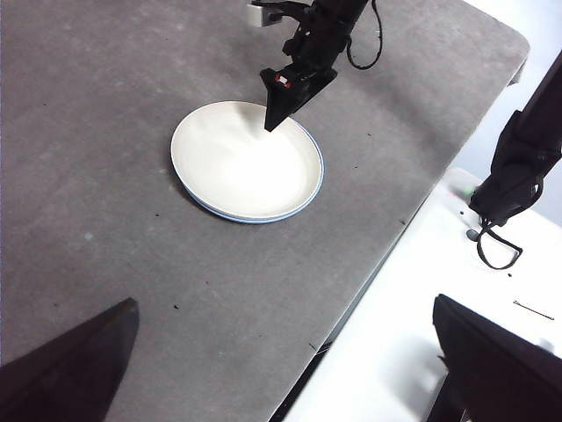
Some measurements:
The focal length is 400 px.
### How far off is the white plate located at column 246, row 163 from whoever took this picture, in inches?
Looks like 22.0 in.

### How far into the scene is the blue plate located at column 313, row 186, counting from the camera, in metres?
Around 0.538 m.

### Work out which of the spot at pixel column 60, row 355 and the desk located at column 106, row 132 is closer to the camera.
Going with the spot at pixel column 60, row 355.

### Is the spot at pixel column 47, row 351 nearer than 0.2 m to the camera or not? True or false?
True.

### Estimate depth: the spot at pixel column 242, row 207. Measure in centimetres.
52.0 cm or so.

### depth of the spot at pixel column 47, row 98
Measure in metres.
The depth is 0.568 m.

